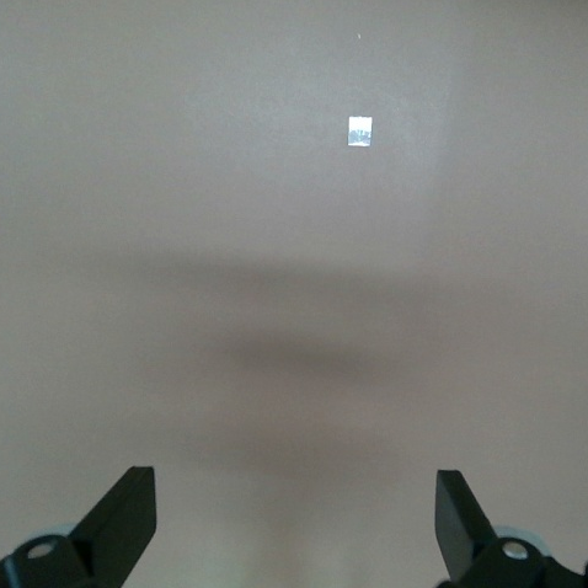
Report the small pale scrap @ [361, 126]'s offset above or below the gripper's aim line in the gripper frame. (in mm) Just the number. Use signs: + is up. +214
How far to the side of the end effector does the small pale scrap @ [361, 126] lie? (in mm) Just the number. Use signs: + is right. +45
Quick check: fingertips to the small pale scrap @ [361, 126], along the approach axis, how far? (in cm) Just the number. 35.9
